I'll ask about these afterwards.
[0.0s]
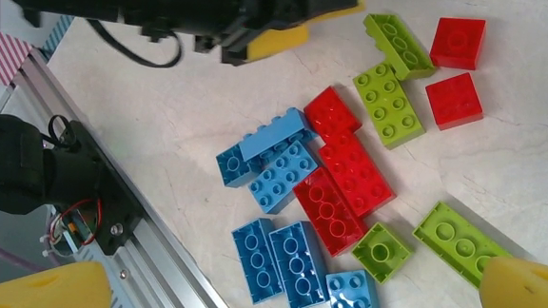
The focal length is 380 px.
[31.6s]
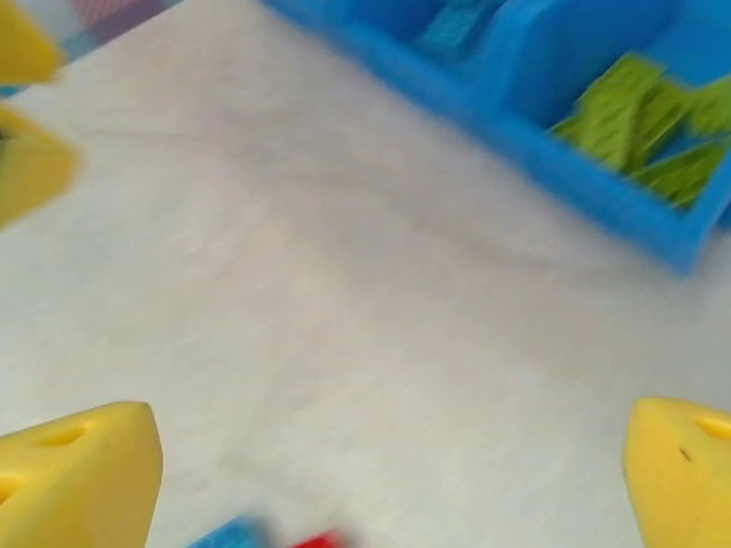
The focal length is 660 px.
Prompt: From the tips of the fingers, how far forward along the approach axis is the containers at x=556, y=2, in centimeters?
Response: 33.0 centimeters

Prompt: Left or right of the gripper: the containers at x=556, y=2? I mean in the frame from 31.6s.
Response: right

